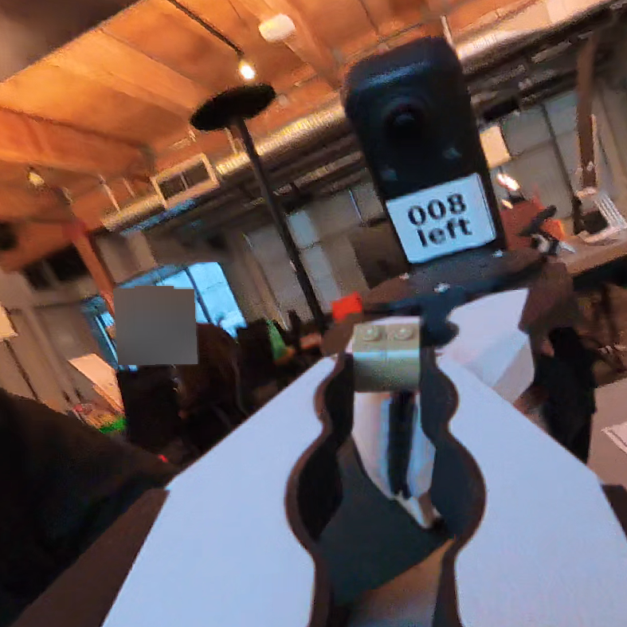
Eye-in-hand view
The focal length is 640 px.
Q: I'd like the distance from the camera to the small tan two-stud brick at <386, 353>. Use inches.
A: 5.6 inches.
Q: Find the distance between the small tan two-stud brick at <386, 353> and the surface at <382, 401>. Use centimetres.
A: 1.6 centimetres.
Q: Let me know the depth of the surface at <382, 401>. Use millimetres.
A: 154 millimetres.
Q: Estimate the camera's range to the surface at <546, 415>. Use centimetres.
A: 23.3 centimetres.
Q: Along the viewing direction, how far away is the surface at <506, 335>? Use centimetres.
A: 17.4 centimetres.
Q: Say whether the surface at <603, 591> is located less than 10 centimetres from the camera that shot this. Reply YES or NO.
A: YES.
